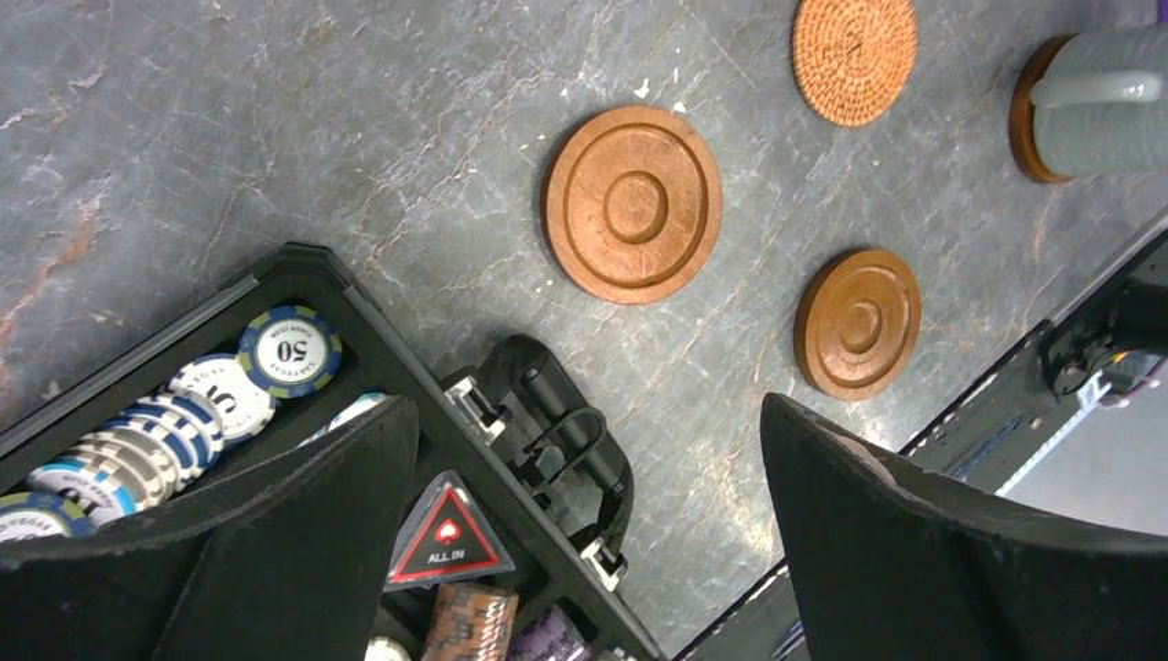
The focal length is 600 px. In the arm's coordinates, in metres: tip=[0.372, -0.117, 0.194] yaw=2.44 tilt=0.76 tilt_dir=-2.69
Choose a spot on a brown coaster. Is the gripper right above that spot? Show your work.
Brown coaster: at (634, 185)
Spot straight below the gripper: (465, 302)
Gap right in the picture ≈ 0.096 m
Gap up in the picture ≈ 0.061 m
Picture right, in the arm's axes = (cos(yaw), sin(yaw)) = (cos(2.44), sin(2.44)) = (-0.764, 0.645)
Picture up, in the arm's axes = (-sin(yaw), cos(yaw)) = (-0.645, -0.764)
Move = gap right · picture right + gap up · picture up = 0.096 · (-0.764, 0.645) + 0.061 · (-0.645, -0.764) = (-0.113, 0.015) m
New position = tip + move = (0.372, -0.117) + (-0.113, 0.015) = (0.259, -0.102) m
Distance to move = √((-0.113)² + 0.015²) = 0.114 m
Lined up (within 0.02 m)? 0.114 ≥ 0.02, so no
